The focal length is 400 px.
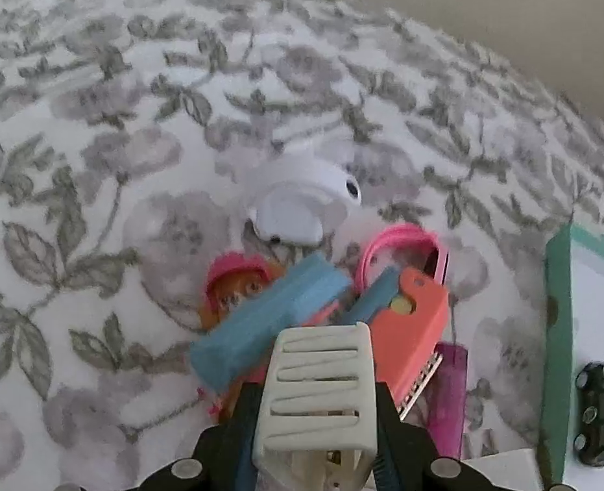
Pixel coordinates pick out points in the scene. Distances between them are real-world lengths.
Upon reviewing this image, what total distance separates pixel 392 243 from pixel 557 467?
0.547ft

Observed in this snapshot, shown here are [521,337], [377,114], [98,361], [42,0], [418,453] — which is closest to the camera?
[418,453]

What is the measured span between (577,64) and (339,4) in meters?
0.35

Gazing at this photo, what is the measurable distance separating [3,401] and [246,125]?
0.23 metres

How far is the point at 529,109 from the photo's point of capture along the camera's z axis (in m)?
0.38

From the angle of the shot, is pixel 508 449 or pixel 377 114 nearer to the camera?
pixel 508 449

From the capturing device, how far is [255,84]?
0.30m

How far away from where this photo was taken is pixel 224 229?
0.23 metres

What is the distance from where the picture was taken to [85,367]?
0.568 feet

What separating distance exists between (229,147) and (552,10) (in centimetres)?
47.4

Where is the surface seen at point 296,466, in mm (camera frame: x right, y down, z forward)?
(-2, 63, 102)

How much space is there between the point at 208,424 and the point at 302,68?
28.1 centimetres

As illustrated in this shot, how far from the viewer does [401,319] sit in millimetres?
179

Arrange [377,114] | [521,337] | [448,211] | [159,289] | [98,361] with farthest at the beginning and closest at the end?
[377,114] > [448,211] > [521,337] > [159,289] > [98,361]

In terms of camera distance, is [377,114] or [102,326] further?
[377,114]

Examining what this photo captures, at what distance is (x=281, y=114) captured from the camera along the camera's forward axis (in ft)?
0.93

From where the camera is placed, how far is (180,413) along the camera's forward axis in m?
0.17

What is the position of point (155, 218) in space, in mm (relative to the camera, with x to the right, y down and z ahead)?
(-86, -17, 223)

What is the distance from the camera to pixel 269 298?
0.16 meters

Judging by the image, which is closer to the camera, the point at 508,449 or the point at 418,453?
the point at 418,453

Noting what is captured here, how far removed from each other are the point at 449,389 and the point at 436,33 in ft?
1.35

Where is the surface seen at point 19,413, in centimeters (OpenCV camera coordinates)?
(-14.5, 8.0, 15.2)

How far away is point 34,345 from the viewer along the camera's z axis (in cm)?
17.2
